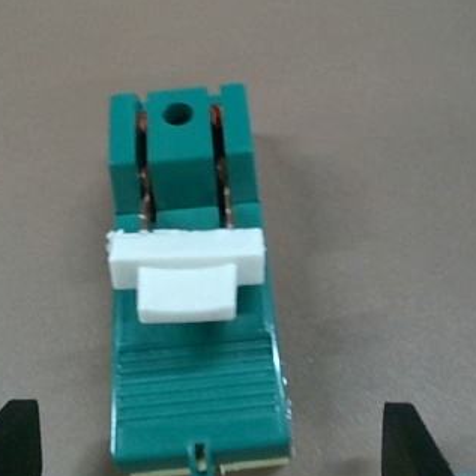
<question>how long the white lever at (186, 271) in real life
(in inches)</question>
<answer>1.4in end to end.</answer>
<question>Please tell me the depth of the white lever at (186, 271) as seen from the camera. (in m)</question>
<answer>I'd estimate 0.138m.</answer>
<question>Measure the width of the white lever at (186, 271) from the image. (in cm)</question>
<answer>About 2.2cm across.</answer>
